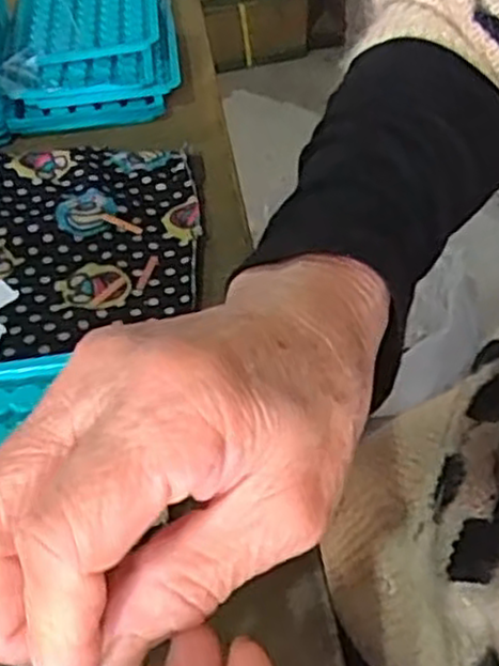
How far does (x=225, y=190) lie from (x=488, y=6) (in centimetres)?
16.9

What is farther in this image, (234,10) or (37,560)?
(234,10)

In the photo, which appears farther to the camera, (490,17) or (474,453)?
(474,453)

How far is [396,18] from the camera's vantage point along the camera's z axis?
32.8 cm

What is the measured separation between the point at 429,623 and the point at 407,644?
0.012 m

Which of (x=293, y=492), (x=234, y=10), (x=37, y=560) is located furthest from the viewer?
(x=234, y=10)

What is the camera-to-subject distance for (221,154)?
1.471 feet

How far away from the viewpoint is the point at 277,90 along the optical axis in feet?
6.238

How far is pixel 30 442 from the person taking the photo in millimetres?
180

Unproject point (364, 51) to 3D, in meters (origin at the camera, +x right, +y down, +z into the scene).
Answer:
(0.049, -0.119, 0.329)

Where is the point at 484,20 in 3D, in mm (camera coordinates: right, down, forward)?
(92, -122, 305)

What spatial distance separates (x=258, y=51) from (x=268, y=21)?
0.251ft

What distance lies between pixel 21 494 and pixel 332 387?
0.080 metres

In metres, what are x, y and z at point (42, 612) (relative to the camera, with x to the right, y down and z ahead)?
(-0.043, 0.057, 0.168)

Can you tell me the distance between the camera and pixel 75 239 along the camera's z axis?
14.99 inches

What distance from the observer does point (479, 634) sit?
287 millimetres

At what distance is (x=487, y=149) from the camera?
1.029 feet

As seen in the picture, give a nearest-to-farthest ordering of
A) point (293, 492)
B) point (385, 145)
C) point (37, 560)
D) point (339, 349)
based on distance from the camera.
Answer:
1. point (37, 560)
2. point (293, 492)
3. point (339, 349)
4. point (385, 145)

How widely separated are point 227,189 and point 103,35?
151mm

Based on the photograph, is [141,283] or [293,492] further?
[141,283]

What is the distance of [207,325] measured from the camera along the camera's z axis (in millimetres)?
198

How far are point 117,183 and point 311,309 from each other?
0.224 metres

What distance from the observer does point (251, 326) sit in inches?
7.94
